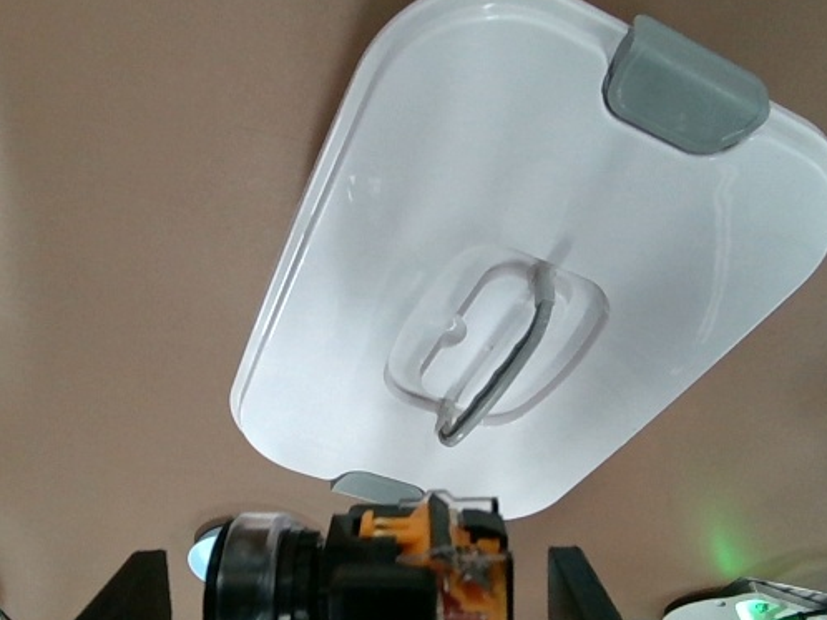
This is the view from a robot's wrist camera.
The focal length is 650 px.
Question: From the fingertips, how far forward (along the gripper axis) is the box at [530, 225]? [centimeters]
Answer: Estimated 14.0 cm.

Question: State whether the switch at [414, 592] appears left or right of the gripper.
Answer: Right for the switch at [414, 592].

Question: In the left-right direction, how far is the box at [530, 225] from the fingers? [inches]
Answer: Around 2.8 in to the right.

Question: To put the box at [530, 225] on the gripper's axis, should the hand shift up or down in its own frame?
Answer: Shift up.

